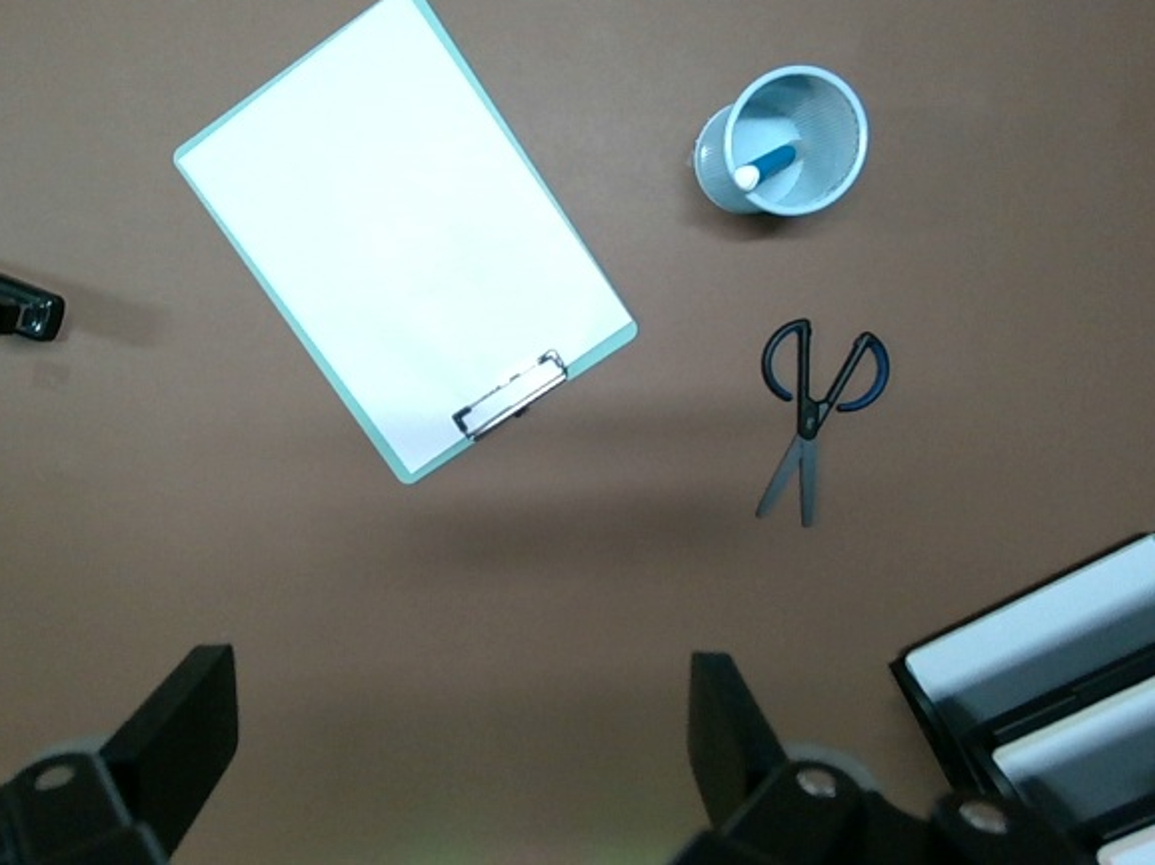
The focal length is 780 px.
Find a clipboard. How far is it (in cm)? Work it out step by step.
Location: (370, 186)
Opposite edges: (290, 66), (527, 405)
Span in pixels = sqrt((527 - 290)^2 + (405 - 66)^2) = 414 px
True span: about 30.8 cm
Depth = focal length * true span / span in pixels = 780 * 30.8 / 414 = 58.0 cm
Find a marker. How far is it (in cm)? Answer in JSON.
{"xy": [776, 156], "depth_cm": 53.4}
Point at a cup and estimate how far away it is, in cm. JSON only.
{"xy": [802, 106], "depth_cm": 52.2}
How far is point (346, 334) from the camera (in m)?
0.60
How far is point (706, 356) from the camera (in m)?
0.60
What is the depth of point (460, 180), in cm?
57.9
